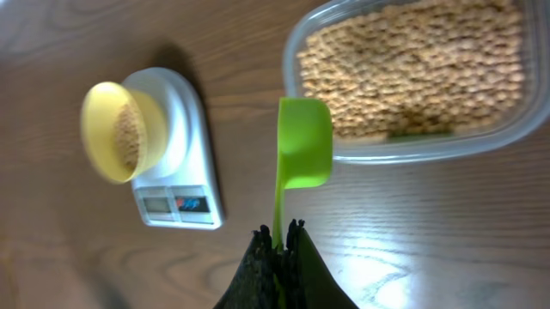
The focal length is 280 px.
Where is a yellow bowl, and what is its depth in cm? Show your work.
Location: (107, 97)
Edge pixels: (124, 87), (124, 182)
Apparent span = 182 - 87 = 95 px
Physical span ≈ 11.5 cm
Distance from the camera = focal length × physical span / apparent span = 280 × 11.5 / 95 = 33.9 cm
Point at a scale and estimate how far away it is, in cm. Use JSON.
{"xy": [176, 194], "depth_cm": 38.4}
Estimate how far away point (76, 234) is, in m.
0.588
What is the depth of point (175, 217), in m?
0.399
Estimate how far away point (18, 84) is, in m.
0.613
